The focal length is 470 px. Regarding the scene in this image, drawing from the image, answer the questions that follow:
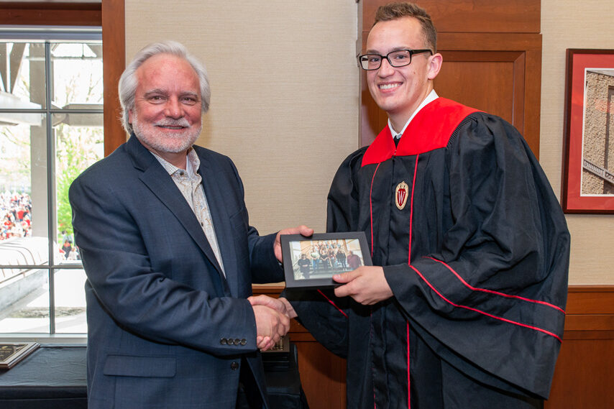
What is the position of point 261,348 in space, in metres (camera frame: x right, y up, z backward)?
(-0.16, -0.51, -1.65)

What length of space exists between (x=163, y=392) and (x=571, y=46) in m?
2.82

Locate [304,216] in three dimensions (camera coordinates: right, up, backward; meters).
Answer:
(-0.02, -0.07, -2.80)

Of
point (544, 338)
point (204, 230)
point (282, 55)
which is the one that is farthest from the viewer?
point (282, 55)

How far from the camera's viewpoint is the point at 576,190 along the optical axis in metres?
2.76

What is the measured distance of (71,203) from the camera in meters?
1.64

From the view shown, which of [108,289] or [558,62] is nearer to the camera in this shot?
[108,289]

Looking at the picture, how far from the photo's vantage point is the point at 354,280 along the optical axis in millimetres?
1597

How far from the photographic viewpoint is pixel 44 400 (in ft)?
6.98

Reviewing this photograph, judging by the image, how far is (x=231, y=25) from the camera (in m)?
2.70

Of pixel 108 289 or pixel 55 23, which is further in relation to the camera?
pixel 55 23

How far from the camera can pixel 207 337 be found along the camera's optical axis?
153cm

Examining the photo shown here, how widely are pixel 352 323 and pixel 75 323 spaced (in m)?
2.13

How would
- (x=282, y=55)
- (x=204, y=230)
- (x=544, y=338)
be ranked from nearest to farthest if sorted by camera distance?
(x=544, y=338) < (x=204, y=230) < (x=282, y=55)

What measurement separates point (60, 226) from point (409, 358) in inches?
95.4

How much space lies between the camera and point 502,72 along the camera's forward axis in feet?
8.46

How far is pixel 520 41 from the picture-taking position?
2.55m

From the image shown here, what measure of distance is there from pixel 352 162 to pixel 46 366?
1821 mm

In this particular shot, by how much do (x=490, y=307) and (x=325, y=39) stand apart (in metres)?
1.82

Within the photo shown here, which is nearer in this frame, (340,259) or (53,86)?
(340,259)

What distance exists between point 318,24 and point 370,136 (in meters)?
0.73

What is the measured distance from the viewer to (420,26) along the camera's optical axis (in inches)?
68.0

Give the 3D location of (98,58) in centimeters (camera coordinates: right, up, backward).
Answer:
(-134, 94, -300)
